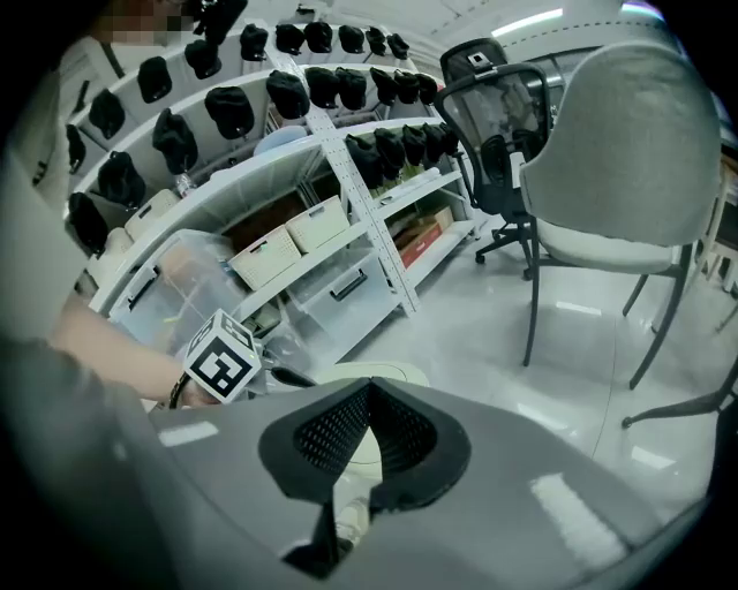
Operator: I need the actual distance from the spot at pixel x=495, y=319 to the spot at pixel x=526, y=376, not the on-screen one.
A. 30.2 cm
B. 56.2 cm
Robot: A
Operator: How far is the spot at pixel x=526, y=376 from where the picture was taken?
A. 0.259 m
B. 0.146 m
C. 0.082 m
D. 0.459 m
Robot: D
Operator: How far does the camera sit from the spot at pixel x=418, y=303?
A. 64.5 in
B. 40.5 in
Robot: B
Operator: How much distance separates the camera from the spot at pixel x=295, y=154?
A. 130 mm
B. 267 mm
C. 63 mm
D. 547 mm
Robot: D
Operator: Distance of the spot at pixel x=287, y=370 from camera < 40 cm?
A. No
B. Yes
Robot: B
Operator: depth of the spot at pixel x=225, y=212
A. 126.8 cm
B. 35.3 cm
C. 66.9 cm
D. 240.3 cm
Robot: C
